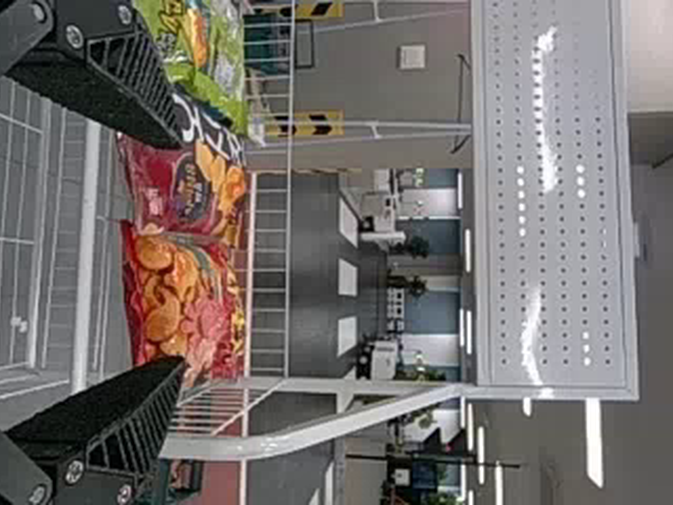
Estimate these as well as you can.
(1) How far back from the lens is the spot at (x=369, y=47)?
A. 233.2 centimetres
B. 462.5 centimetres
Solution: A
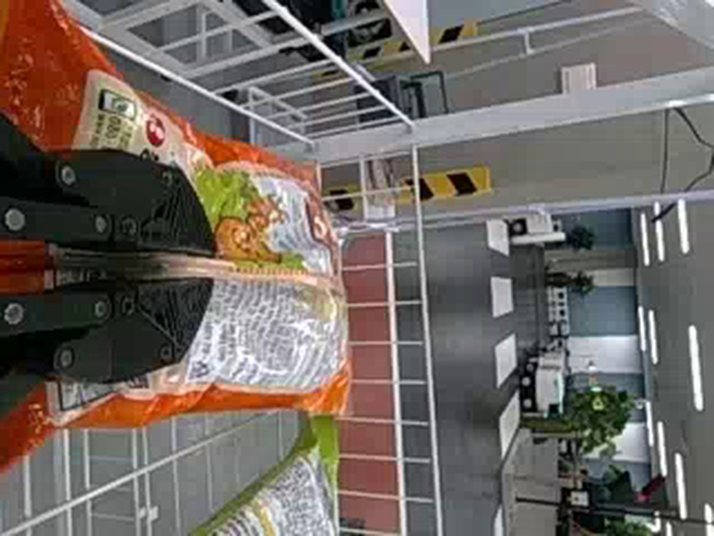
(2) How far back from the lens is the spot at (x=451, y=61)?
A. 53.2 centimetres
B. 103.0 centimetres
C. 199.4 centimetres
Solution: C
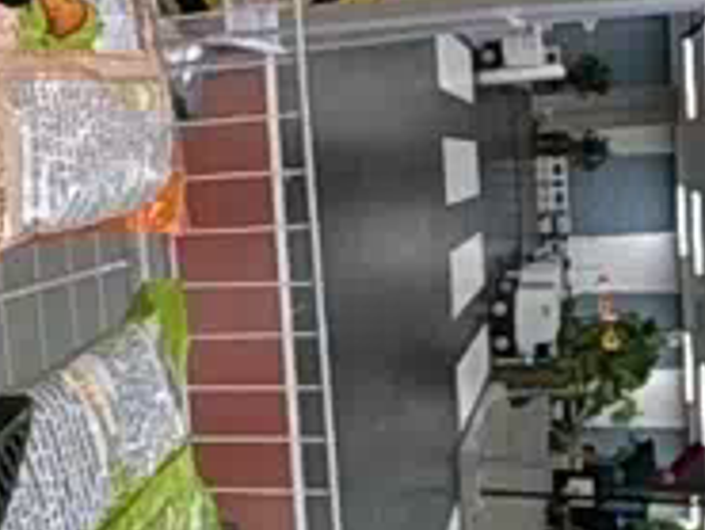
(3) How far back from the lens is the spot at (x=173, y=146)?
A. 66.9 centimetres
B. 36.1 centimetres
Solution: B
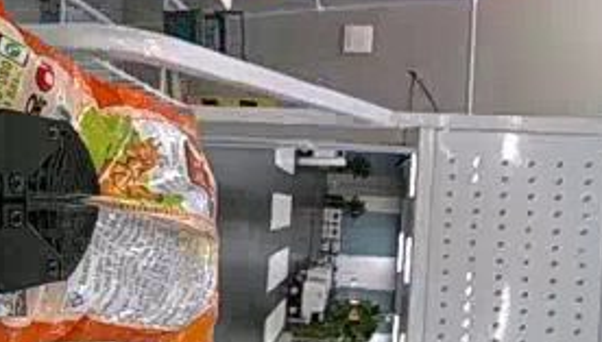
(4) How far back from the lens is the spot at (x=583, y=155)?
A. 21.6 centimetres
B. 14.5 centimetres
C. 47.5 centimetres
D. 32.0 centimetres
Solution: C
